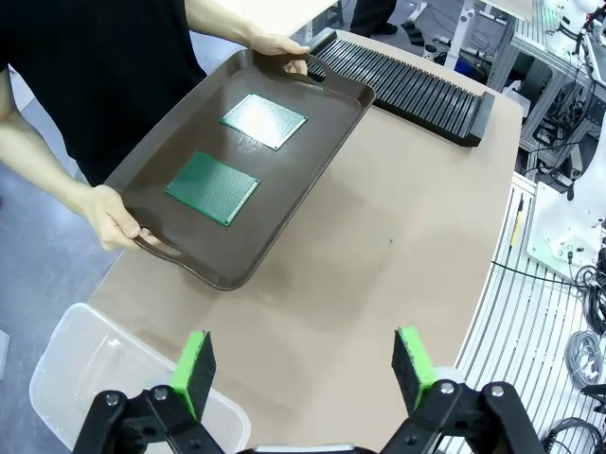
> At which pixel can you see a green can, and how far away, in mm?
I don't see a green can.
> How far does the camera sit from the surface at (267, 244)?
412 mm
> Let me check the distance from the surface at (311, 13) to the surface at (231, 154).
745 mm
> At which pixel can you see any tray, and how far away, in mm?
(312, 161), 473 mm
